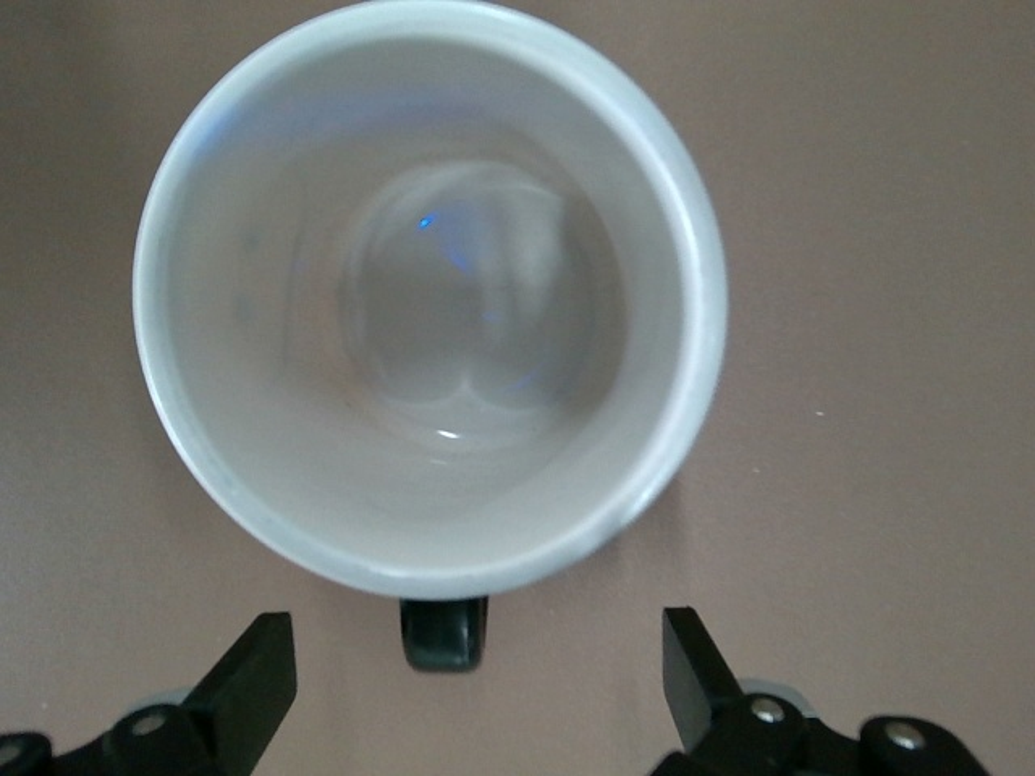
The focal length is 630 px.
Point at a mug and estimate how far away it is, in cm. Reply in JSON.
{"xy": [429, 278], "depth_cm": 18.3}
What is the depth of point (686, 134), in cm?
17.9
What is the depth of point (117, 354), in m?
0.186
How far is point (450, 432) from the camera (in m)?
0.188
